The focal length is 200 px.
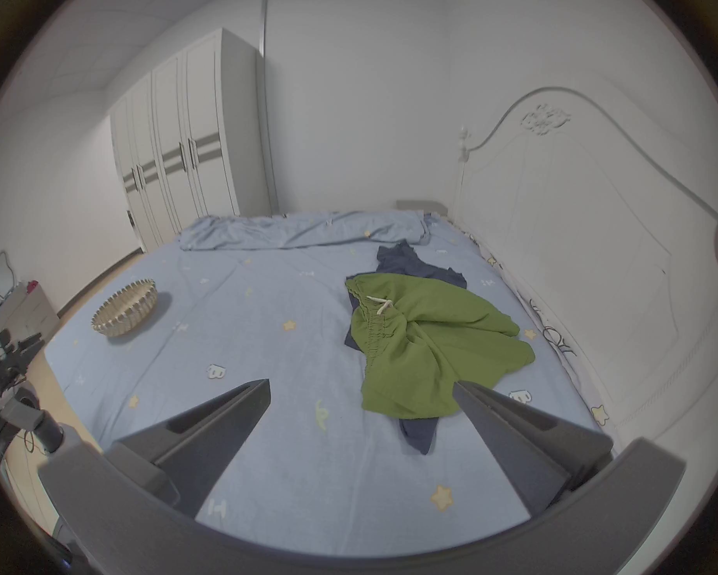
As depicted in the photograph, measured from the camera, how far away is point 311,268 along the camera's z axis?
69.0 centimetres

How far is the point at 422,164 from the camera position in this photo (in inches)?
58.22

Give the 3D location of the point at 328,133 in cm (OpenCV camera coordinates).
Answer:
(-24.7, -125.9, 139.5)

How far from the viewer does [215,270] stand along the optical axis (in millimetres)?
697

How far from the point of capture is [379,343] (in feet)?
1.168

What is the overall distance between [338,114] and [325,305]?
1630 mm

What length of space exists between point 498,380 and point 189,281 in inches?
39.20

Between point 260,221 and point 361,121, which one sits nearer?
point 260,221

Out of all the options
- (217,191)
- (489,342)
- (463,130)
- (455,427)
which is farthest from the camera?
(217,191)

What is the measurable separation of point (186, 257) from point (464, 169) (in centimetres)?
155.6

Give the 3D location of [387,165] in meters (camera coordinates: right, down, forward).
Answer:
(0.240, -1.013, 1.513)

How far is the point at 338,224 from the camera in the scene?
0.908 metres

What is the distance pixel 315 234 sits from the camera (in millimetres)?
869

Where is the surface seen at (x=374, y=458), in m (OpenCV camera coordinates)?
(0.022, 0.244, 0.234)

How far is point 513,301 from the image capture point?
0.523 m

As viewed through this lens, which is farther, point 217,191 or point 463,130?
point 217,191

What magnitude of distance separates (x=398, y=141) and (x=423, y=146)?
21.3 cm

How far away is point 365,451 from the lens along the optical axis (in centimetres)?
24.4

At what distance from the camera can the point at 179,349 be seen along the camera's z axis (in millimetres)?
381

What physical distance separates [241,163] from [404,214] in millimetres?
1280

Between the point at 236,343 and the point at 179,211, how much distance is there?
1.758m

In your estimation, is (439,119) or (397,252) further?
(439,119)

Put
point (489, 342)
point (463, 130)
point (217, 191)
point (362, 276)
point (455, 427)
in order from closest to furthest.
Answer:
point (455, 427)
point (489, 342)
point (362, 276)
point (463, 130)
point (217, 191)
